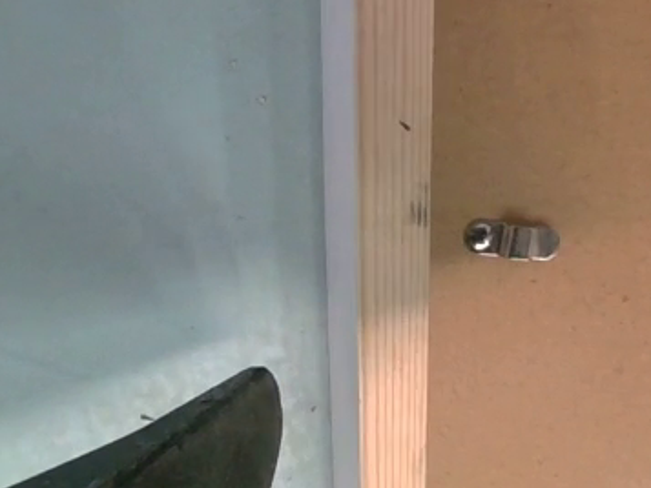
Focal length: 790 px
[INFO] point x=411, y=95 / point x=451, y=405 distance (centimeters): 7.6
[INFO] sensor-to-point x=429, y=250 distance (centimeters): 17.8
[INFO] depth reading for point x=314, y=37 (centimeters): 16.2
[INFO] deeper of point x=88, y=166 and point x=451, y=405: point x=451, y=405
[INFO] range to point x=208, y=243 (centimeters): 16.5
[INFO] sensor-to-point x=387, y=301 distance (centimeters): 16.7
